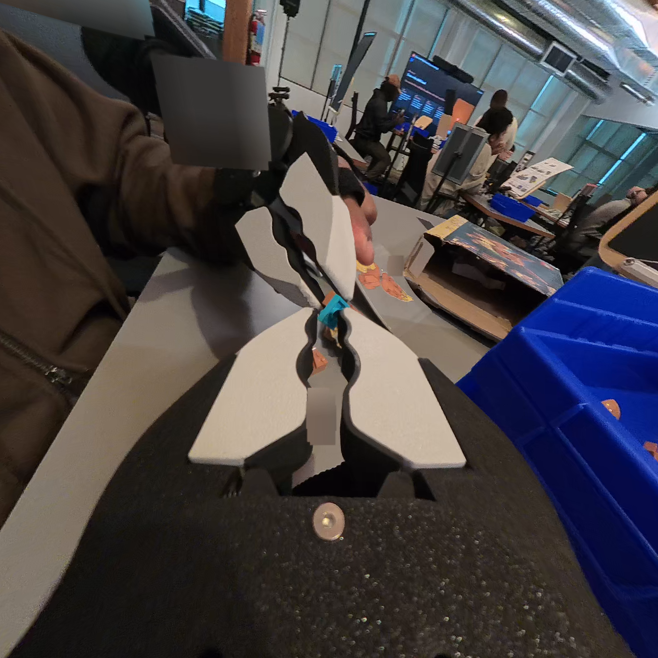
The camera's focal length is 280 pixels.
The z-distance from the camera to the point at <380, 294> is 15.4 inches.
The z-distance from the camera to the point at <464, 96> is 195.8 inches.
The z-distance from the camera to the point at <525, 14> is 163.5 inches.
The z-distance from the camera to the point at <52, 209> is 8.7 inches.
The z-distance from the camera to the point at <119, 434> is 7.2 inches.
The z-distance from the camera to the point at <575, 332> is 8.4 inches.
